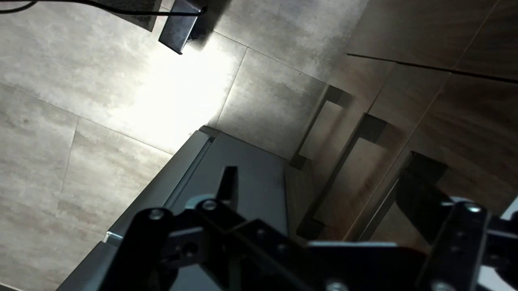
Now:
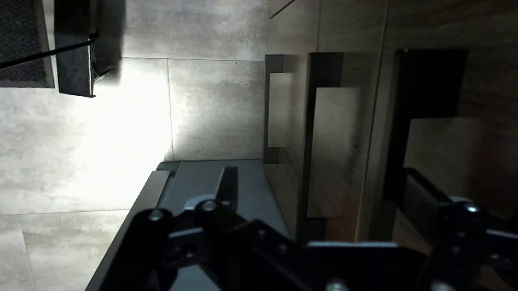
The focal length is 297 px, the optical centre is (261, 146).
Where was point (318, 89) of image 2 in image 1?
[359, 138]
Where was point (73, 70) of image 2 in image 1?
[176, 29]
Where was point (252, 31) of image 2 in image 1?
[324, 54]
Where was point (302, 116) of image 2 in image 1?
[337, 146]
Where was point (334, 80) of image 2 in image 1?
[372, 137]
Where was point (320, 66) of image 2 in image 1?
[367, 124]
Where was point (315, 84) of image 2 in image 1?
[358, 134]
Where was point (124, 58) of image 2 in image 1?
[215, 32]
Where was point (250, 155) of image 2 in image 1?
[276, 151]
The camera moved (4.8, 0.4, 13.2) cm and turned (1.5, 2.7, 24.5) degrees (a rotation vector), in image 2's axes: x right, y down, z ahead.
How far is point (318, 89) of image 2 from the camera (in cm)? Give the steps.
Same point in image 1: (359, 138)
Lens distortion: small
Corrected for the turn = (359, 138) rotated by (-1.5, -2.7, -24.5) degrees = (334, 109)
Parallax in y = 109 - 89 = 20 px
Pixels from centre = 109 - 146 = -37 px
Depth = (focal length × move down - pixels from centre × move ahead) / parallax = (297 × 0.4 - (-37) × 13.2) / 20 = (118.8 - (-488.4)) / 20 = 607.2 / 20 = 30.4 cm
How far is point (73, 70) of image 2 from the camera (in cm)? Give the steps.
Same point in image 1: (176, 29)
Lens distortion: small
Corrected for the turn = (176, 29) rotated by (-1.5, -2.7, -24.5) degrees = (122, 85)
Parallax in x = 122 - 73 = 49 px
Pixels from centre = 122 - 261 = -139 px
Depth = (focal length × move right - pixels from centre × move ahead) / parallax = (297 × 4.8 - (-139) × 13.2) / 49 = (1425.6 - (-1834.8)) / 49 = 3260.4 / 49 = 66.5 cm
